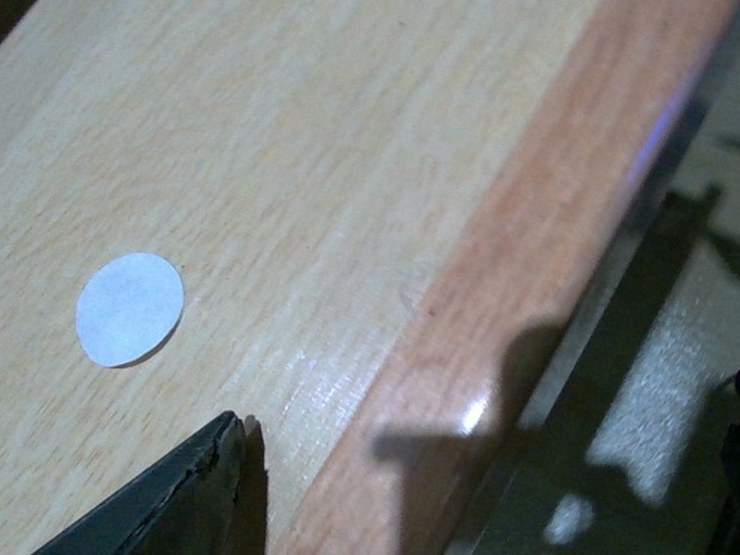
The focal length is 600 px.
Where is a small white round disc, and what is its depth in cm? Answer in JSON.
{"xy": [130, 303], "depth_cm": 12.2}
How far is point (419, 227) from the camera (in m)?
0.11
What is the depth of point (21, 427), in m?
0.12
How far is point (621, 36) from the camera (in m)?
0.11
